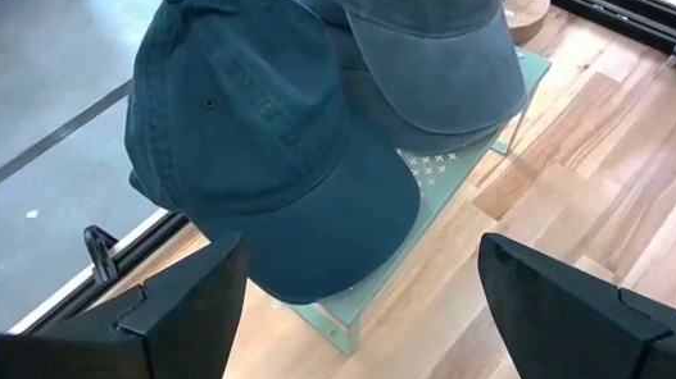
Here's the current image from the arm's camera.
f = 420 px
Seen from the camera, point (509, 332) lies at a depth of 3.7 in.
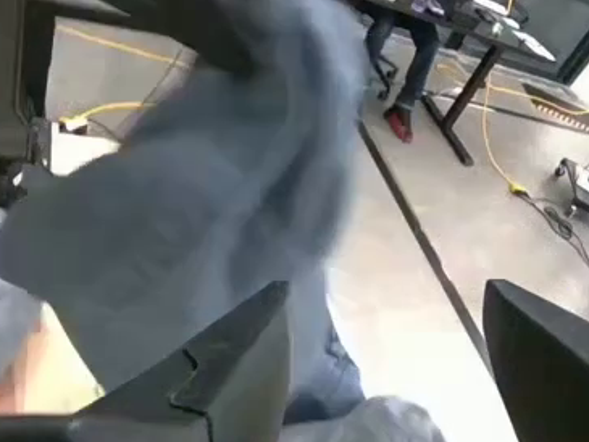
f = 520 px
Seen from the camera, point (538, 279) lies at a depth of 104.4 in.
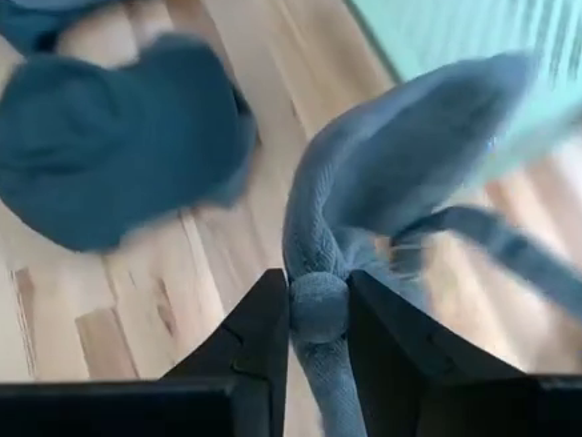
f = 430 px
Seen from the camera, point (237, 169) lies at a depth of 15.5 in.
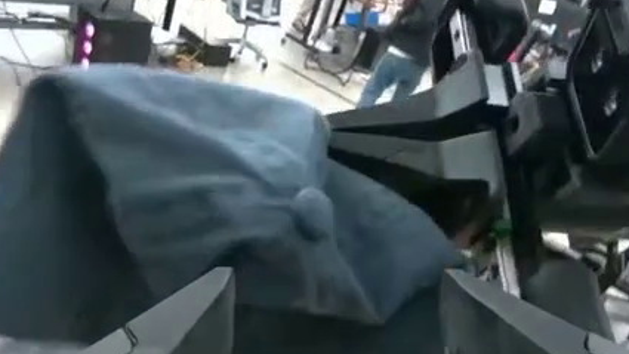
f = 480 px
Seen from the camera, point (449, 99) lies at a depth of 8.2 in.
